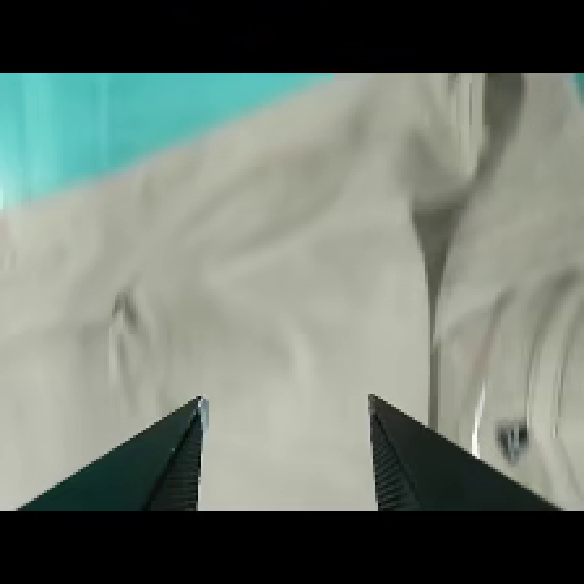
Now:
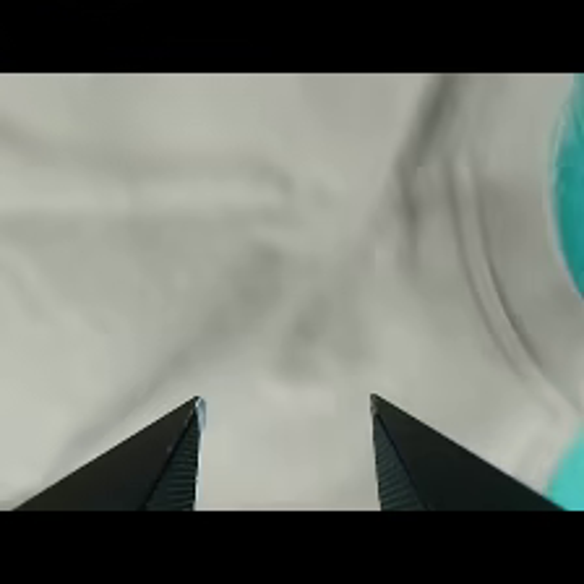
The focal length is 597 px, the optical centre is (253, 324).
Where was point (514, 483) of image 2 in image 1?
on the gripper
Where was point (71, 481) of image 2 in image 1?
on the gripper
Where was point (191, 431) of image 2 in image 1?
on the gripper
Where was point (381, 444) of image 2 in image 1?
on the gripper
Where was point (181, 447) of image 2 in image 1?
on the gripper
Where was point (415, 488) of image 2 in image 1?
on the gripper
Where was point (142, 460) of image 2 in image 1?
on the gripper
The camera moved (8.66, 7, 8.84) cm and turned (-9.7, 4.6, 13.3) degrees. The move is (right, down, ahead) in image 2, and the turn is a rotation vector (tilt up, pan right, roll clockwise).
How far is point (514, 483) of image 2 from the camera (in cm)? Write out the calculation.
Match in image 1: it moves with the camera, so can't triangulate
Depth by eye ≈ 11.3 cm
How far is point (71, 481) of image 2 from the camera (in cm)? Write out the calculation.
Match in image 1: it moves with the camera, so can't triangulate
Depth by eye ≈ 11.4 cm
